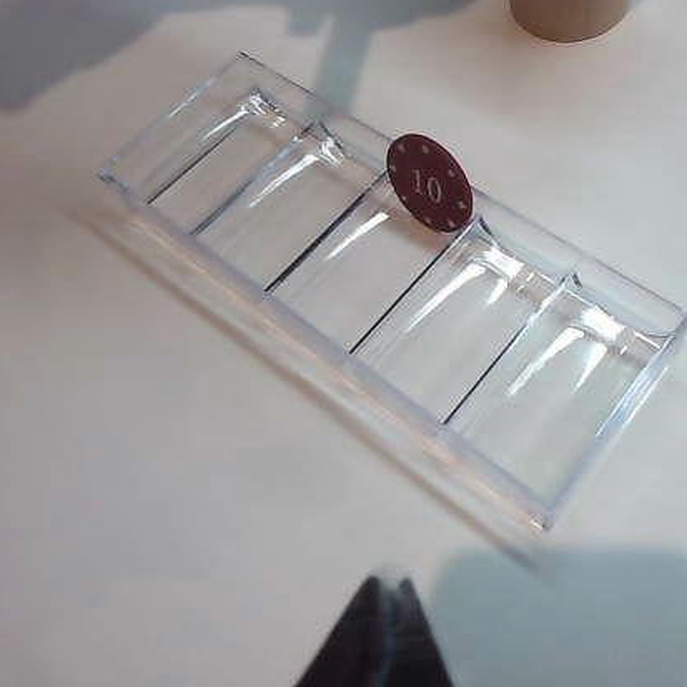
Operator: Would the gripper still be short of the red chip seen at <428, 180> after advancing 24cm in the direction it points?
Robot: Nope.
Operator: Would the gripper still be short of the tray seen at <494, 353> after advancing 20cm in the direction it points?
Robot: Nope.
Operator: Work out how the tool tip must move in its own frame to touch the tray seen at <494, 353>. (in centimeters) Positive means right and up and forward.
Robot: [1.8, -7.1, 14.3]
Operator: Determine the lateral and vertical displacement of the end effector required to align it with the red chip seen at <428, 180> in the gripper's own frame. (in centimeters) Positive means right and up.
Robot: [-0.5, -2.4]
